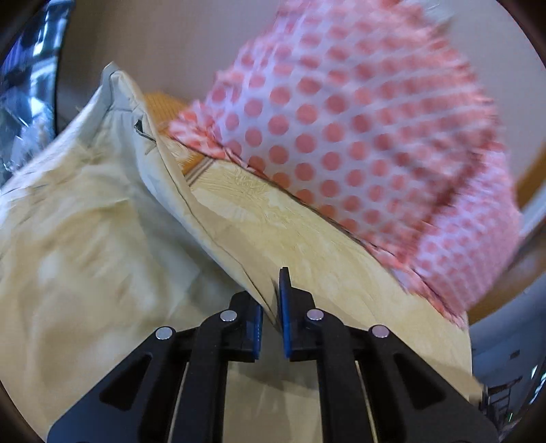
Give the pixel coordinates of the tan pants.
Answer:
(89, 218)

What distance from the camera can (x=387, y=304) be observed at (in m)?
0.29

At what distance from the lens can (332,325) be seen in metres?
0.07

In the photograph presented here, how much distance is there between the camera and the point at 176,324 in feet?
0.43

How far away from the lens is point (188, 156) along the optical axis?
0.27 metres

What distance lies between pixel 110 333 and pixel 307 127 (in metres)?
0.31

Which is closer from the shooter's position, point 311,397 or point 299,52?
point 311,397

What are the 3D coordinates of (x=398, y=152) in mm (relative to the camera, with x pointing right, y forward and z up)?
(193, 268, 107)

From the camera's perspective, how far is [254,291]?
94 mm

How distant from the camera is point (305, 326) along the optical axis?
0.07 metres

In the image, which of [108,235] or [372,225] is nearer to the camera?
[108,235]

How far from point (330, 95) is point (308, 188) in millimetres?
142

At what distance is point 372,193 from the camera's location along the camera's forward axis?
30.0cm

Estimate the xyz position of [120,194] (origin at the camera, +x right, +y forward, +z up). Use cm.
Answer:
(-15.3, 17.2, 2.8)

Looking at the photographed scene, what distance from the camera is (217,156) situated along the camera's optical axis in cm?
29.6

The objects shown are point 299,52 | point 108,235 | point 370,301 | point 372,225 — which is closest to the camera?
point 108,235

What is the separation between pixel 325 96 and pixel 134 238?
27.9 centimetres

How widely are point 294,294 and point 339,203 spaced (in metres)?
0.25
